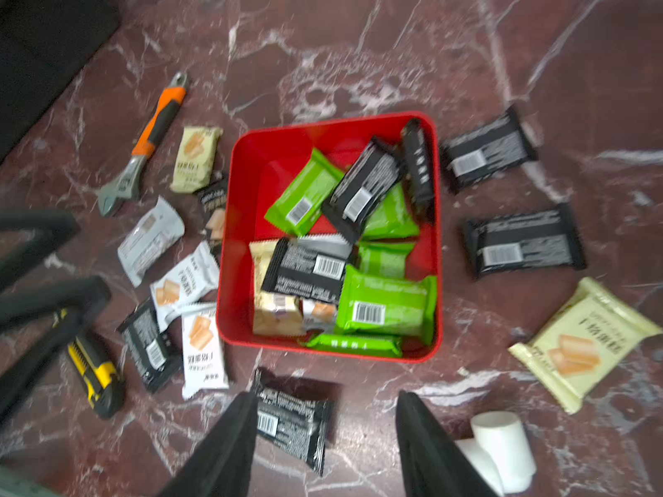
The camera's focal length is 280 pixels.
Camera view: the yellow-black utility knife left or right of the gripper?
left

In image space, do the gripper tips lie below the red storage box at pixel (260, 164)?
yes

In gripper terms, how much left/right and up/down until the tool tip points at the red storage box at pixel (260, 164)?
left by 7.4 centimetres and up by 2.3 centimetres

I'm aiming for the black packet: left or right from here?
left

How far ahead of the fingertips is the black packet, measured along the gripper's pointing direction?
around 9.6 centimetres

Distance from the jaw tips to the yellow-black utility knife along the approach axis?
around 16.3 centimetres

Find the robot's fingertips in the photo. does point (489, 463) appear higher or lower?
lower

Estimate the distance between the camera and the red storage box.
around 31.5 centimetres

